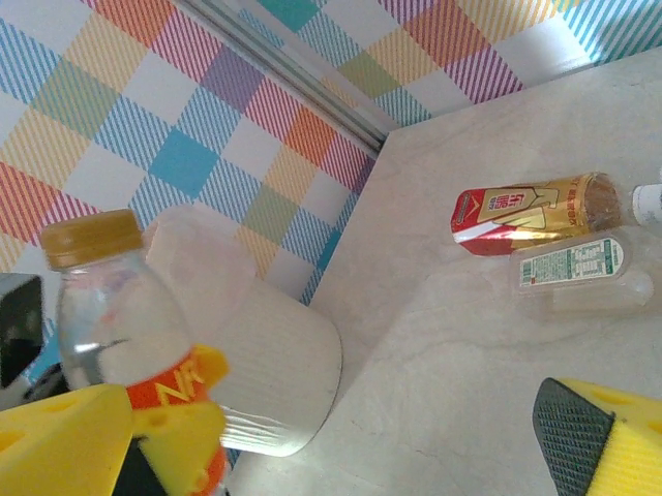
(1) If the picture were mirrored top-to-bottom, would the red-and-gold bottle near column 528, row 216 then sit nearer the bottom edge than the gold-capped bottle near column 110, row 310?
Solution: yes
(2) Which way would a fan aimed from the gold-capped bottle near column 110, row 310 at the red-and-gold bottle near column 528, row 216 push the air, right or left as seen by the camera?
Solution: right
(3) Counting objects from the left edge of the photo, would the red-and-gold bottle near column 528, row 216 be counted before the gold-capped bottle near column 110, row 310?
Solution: no
